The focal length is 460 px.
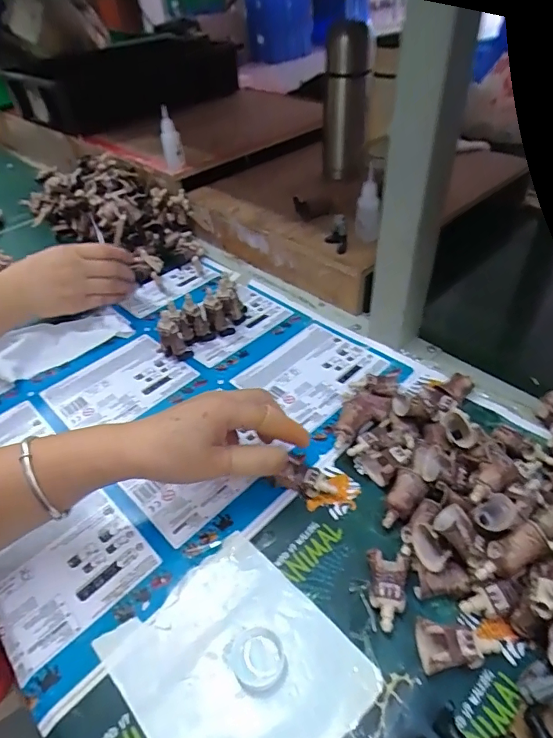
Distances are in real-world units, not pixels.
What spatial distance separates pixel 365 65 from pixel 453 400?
0.455 metres

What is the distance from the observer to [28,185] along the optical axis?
937 mm

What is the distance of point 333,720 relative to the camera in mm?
267

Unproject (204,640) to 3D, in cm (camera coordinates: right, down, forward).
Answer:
(-4.8, 17.9, 30.0)

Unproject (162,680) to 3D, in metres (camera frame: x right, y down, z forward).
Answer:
(-0.071, 0.195, 0.285)

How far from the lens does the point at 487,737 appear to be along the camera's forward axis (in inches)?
10.16

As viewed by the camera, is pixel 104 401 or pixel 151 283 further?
pixel 151 283

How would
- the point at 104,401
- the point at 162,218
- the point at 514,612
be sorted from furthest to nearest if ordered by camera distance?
the point at 162,218 > the point at 104,401 > the point at 514,612

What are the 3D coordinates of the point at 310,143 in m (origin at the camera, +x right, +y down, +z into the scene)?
(0.059, -0.393, 0.797)

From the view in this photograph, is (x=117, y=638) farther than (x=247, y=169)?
No

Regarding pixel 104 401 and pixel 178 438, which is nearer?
pixel 178 438

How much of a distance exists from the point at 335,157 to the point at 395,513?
0.533 meters

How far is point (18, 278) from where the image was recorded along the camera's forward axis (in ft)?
1.590

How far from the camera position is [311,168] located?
2.692 feet

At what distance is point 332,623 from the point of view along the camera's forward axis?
304 mm

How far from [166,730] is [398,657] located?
0.478ft

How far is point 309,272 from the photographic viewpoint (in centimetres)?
57.0

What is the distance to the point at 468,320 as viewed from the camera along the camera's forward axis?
0.842 metres

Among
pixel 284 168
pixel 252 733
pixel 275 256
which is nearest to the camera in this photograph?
pixel 252 733

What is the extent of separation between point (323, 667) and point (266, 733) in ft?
0.157

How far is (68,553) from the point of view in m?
0.352

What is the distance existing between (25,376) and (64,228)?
0.334 metres
